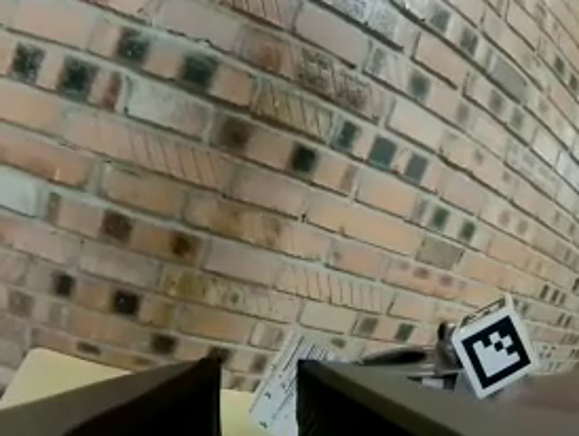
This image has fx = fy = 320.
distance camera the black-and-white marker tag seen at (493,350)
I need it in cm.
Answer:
23.4 centimetres
